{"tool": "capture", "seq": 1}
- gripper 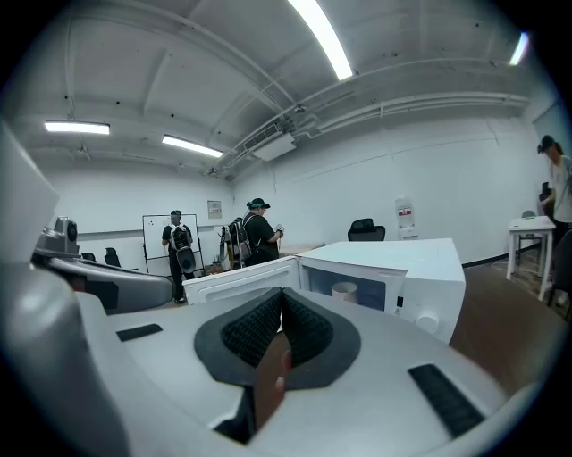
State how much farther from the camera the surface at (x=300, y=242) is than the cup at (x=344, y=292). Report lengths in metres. 2.64 m.
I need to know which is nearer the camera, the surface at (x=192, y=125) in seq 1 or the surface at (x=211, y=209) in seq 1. The surface at (x=192, y=125) in seq 1.
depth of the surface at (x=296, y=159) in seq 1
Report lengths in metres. 2.96 m.
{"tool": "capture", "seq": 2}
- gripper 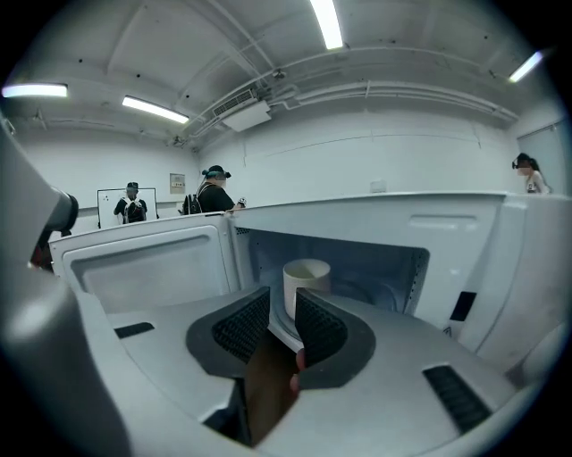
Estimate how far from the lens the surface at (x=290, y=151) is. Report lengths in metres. 2.42 m.
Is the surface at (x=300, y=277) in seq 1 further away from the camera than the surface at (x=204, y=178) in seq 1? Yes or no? No.
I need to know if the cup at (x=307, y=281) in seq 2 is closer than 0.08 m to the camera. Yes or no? No.
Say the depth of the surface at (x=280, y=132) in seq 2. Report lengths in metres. 2.44 m.
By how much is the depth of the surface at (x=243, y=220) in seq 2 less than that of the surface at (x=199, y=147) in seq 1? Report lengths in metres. 1.88 m.
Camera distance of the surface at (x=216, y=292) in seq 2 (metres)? 0.25 m.
